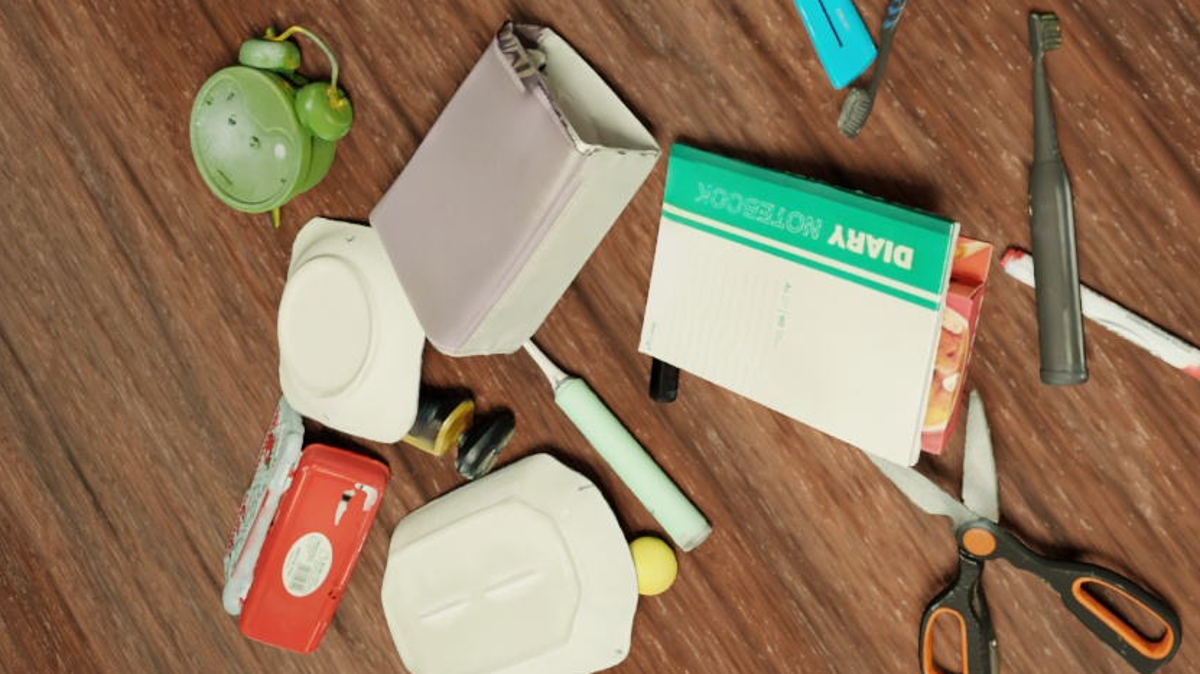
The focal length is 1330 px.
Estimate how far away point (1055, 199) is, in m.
0.75
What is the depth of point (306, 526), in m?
1.08
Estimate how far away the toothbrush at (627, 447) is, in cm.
95.9
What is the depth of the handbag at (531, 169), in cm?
92.2
